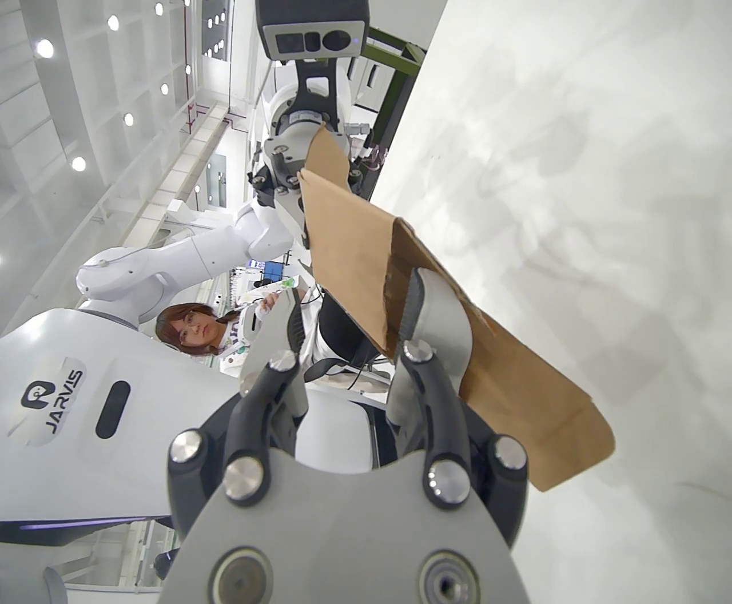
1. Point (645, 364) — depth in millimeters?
154 mm
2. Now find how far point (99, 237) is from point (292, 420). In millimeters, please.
5762 mm
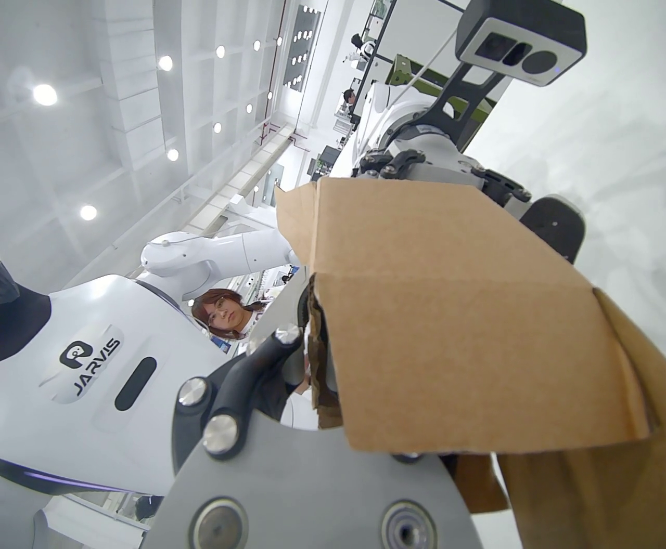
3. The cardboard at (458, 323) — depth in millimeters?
59 mm
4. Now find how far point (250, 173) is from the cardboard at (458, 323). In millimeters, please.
6575 mm
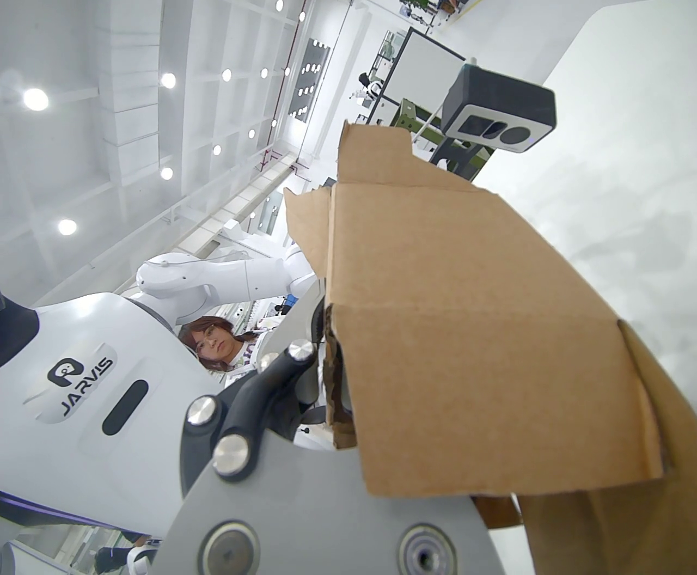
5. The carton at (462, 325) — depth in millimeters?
61 mm
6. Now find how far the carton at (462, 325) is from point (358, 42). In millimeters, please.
7058 mm
